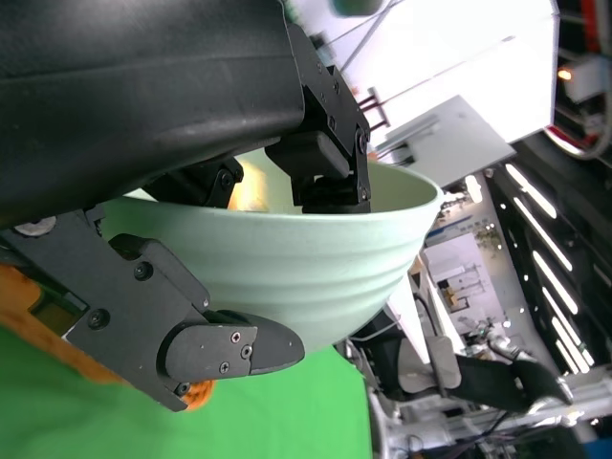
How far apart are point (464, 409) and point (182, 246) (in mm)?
2606

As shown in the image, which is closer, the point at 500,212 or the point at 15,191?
the point at 15,191

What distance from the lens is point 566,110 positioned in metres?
3.787

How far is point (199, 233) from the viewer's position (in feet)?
0.436

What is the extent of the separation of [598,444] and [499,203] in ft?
11.589

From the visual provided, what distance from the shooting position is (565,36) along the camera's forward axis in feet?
11.236

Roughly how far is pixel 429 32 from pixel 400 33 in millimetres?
134

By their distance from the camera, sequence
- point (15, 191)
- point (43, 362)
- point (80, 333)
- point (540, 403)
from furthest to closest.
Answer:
point (540, 403)
point (43, 362)
point (80, 333)
point (15, 191)

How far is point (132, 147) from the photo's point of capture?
75mm

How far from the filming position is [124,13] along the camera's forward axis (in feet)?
0.241

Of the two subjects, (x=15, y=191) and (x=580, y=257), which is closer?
(x=15, y=191)

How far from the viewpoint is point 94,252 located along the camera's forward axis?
0.289 ft

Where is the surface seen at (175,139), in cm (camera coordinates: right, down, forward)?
(-3.0, -2.0, 8.1)

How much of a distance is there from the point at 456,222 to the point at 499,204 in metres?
0.610

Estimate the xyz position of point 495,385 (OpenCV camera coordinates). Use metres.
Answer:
(0.849, 0.718, 1.714)

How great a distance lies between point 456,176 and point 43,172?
1214mm

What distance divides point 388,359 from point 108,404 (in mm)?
1543

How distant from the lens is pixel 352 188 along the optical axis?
0.536ft

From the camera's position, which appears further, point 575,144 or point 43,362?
point 575,144

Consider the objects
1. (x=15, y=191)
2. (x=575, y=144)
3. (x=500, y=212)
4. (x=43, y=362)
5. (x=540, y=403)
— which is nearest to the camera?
(x=15, y=191)

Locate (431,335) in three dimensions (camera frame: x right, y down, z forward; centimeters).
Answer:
(62.5, 54.6, 195.1)

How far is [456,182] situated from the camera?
3.805ft

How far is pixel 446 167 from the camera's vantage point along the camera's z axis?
1.208 meters
